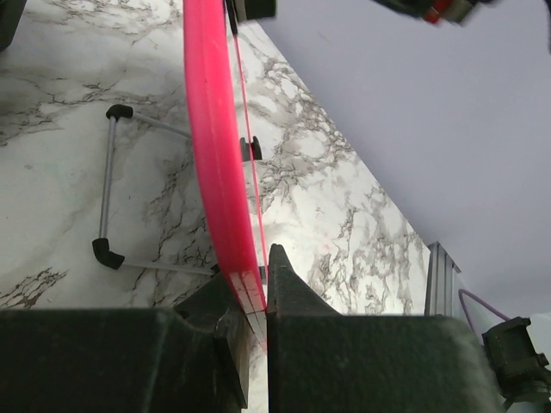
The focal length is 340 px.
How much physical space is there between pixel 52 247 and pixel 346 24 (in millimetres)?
592

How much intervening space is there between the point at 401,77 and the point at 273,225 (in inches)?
16.12

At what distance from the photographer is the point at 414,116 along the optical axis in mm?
631

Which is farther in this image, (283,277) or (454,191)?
(454,191)

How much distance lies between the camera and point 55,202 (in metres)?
0.237

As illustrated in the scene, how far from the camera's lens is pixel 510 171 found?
0.610 meters

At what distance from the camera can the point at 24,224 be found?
0.218m

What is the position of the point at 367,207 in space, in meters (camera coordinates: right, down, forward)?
(0.157, -0.005, 0.592)

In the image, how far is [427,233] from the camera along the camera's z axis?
2.404ft

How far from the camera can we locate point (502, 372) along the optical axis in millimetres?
426

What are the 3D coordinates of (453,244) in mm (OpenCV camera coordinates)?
(379, 74, 724)

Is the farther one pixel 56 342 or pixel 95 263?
pixel 95 263

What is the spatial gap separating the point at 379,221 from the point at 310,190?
0.184 m

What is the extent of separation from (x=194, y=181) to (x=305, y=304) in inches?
10.86

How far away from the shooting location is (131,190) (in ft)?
0.933

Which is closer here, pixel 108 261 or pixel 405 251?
pixel 108 261

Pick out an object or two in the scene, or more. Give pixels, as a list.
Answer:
- thin wire stand (108, 184)

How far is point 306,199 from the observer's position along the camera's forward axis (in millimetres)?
468
